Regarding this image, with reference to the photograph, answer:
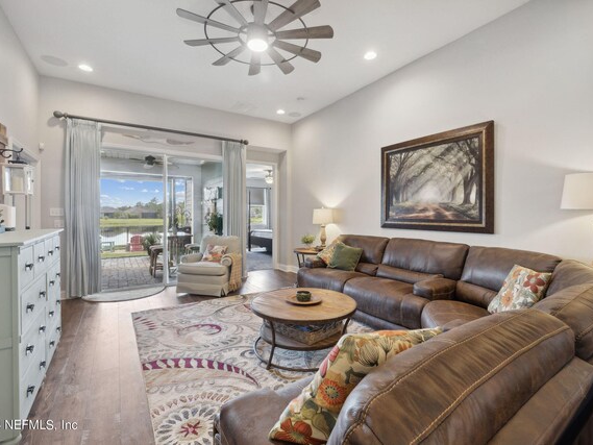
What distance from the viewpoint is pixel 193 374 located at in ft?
7.81

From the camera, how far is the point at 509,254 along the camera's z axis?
2.81m

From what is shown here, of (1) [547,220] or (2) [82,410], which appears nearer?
(2) [82,410]

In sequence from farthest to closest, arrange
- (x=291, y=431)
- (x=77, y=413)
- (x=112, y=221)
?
(x=112, y=221)
(x=77, y=413)
(x=291, y=431)

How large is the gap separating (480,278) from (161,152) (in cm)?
518

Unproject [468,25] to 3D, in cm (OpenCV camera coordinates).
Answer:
(189, -217, 323)

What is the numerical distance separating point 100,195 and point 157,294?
187 cm

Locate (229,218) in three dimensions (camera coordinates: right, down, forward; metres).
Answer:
(-1.32, -0.08, 5.79)

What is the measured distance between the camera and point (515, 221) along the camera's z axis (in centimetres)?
303

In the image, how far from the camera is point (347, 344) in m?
0.85

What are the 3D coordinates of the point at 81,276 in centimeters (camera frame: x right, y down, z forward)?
(-326, 82, 445)

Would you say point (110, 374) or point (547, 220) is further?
point (547, 220)

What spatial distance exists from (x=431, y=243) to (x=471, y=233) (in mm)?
435

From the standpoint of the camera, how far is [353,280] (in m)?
3.52

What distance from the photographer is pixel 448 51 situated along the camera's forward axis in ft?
11.7

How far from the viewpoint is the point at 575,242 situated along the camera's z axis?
2.64 meters

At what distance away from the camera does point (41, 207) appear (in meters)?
4.30

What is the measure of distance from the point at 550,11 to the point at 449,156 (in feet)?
4.99

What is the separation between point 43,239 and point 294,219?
474 cm

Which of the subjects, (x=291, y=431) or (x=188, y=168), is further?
(x=188, y=168)

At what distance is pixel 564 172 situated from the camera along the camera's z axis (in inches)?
106

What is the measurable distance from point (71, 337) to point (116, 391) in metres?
1.35

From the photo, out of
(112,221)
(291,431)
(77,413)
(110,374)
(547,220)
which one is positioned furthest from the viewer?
(112,221)
